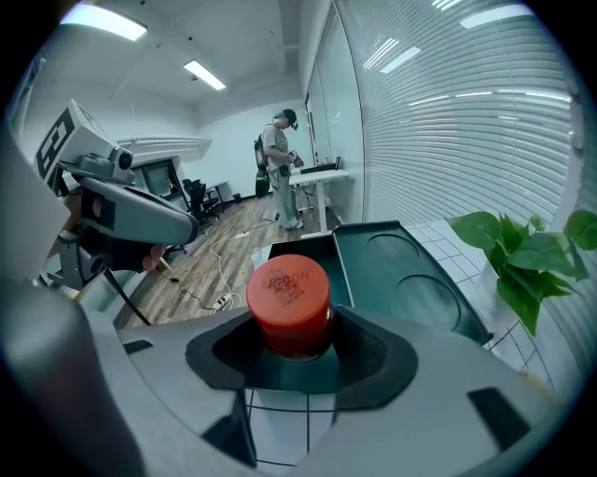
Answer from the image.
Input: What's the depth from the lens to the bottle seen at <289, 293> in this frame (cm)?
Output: It's about 6.1cm away.
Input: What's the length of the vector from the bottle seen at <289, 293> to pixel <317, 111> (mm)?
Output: My estimate is 2850mm.
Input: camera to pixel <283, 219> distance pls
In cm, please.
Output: About 209.3cm from the camera.
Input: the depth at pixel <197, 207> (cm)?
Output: About 237.0cm from the camera.
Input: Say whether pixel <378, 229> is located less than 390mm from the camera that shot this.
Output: yes
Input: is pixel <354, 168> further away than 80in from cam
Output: no
